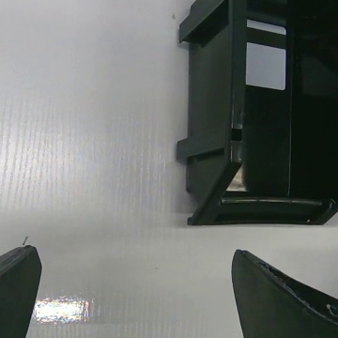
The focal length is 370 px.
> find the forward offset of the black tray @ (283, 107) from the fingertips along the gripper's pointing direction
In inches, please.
7.4 inches
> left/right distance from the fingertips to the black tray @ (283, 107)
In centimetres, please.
12.0 centimetres right
